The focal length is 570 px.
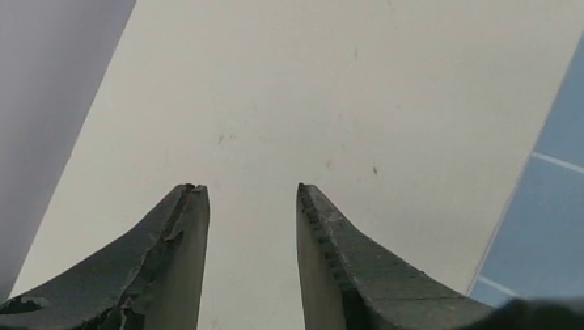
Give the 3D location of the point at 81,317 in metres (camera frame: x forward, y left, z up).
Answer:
(0.064, 0.024, -0.017)

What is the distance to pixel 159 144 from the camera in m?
0.510

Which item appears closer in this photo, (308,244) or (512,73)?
(308,244)

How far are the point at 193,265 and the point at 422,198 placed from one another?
0.953 ft

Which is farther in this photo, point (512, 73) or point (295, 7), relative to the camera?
point (295, 7)

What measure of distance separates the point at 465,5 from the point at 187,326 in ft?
1.164

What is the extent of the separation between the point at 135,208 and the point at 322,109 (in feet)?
0.641

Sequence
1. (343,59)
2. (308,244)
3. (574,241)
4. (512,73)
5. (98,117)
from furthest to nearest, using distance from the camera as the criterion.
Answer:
(98,117), (343,59), (512,73), (574,241), (308,244)

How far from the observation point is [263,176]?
0.452m

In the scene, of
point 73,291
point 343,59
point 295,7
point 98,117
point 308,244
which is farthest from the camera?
point 98,117

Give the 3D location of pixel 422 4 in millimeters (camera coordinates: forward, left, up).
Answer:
(420, -96, 119)

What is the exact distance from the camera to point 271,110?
0.462m

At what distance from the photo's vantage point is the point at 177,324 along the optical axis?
0.098 m

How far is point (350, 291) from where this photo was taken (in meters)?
0.081

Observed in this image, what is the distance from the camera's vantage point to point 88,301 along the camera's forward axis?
72 mm

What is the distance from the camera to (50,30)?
0.561 metres

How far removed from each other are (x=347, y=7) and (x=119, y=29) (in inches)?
11.83

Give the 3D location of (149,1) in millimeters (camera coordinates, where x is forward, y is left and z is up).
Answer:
(560, 145, 166)

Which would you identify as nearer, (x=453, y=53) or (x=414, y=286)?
(x=414, y=286)

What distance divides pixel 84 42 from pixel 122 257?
0.563m

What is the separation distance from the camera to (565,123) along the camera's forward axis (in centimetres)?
35.7

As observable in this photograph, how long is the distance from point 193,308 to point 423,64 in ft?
1.071

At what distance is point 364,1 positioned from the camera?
44.4cm
